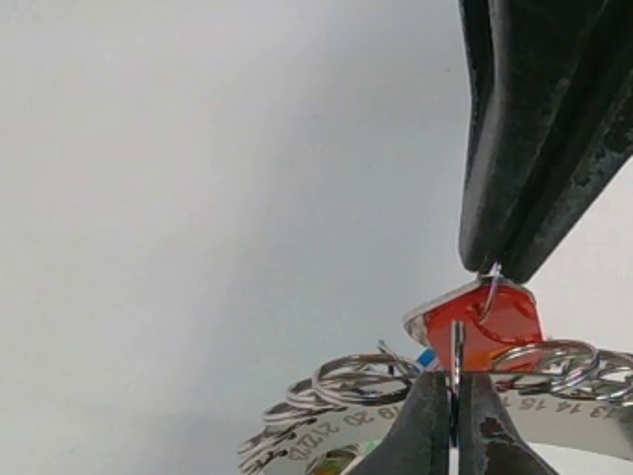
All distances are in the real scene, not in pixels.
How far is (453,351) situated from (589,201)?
4.5cm

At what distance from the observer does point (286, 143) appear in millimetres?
403

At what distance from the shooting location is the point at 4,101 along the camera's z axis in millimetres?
491

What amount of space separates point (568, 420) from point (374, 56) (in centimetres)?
29.1

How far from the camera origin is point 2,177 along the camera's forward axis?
1.496 feet

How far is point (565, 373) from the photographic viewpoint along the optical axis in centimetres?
15.3

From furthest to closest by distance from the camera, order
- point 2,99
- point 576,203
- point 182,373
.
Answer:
point 2,99 > point 182,373 > point 576,203

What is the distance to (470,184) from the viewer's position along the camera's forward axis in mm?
129

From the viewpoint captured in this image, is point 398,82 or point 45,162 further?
point 45,162

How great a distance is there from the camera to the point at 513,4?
0.303 ft

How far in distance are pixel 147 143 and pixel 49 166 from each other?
0.054m

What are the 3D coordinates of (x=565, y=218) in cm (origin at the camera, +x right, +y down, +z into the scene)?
(3.9, -0.3, 12.1)

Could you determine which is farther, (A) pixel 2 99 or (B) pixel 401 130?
(A) pixel 2 99

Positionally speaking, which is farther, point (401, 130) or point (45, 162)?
point (45, 162)

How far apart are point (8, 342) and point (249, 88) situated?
0.169 metres

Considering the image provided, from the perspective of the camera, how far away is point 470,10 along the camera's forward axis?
0.133 m

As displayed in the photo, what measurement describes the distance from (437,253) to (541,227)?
0.713ft

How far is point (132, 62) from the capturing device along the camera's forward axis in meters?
0.474

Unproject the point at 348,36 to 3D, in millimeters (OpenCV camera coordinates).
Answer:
(19, -105, 431)

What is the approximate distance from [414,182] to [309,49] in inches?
4.39

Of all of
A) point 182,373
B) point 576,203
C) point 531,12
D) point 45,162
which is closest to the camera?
point 531,12

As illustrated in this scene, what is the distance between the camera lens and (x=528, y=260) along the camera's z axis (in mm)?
132

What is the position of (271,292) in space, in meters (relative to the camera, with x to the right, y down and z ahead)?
(-0.018, 0.024, 0.358)
